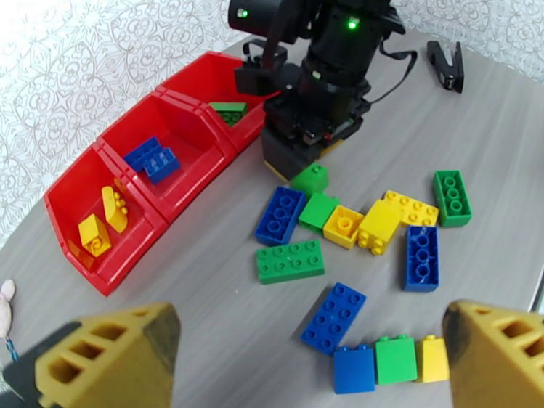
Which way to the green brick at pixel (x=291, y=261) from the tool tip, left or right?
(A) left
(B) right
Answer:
(A) left
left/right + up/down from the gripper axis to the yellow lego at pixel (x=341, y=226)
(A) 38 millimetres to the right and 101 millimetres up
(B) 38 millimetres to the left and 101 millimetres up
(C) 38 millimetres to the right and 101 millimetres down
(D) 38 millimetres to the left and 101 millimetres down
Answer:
(C) 38 millimetres to the right and 101 millimetres down
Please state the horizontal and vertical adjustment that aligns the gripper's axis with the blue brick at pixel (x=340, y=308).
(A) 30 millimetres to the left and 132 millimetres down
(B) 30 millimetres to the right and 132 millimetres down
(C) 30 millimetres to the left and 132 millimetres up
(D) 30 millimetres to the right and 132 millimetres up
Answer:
(B) 30 millimetres to the right and 132 millimetres down
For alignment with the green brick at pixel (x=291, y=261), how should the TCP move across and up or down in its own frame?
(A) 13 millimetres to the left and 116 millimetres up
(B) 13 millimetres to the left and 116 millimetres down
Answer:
(B) 13 millimetres to the left and 116 millimetres down
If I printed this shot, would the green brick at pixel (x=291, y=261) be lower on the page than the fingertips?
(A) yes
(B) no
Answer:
(B) no
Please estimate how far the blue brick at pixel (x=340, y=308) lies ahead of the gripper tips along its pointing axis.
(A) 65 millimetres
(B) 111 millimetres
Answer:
(B) 111 millimetres
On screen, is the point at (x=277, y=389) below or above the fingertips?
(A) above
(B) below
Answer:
(B) below
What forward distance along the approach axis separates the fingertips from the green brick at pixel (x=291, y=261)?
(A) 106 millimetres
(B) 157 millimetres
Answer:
(B) 157 millimetres
